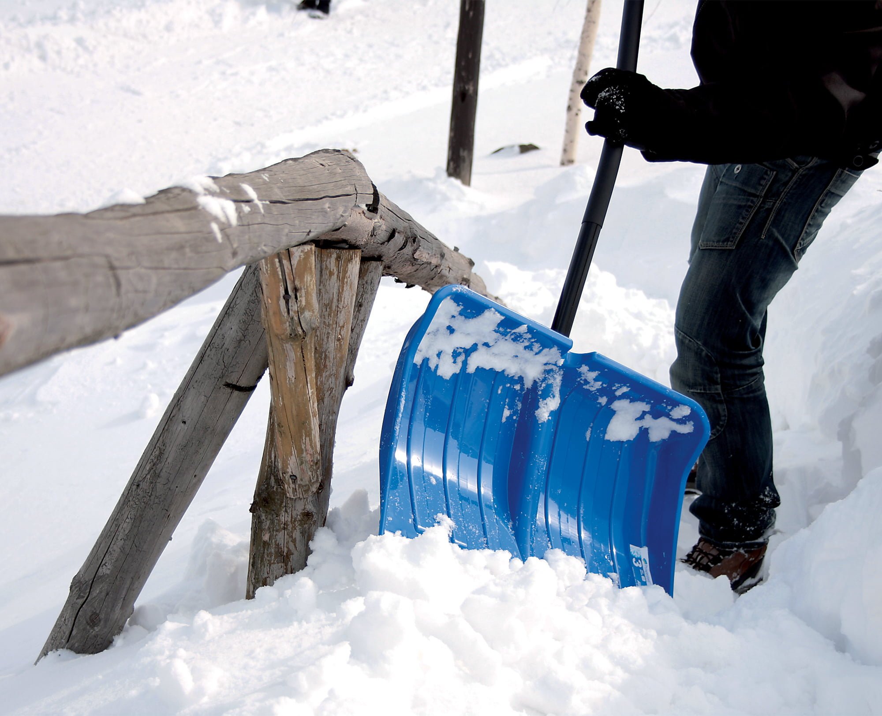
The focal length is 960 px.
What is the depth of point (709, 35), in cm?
163.4
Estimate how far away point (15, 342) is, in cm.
94.7
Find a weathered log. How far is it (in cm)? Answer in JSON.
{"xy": [166, 475], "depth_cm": 171.1}
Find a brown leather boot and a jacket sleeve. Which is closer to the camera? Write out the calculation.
Brown leather boot: at (727, 563), depth ≈ 188.2 cm
Jacket sleeve: at (748, 123), depth ≈ 155.3 cm
Depths: 155.3 < 188.2
Closer: jacket sleeve
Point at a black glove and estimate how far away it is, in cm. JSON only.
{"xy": [628, 108], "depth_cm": 162.8}
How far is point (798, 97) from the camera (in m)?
1.540
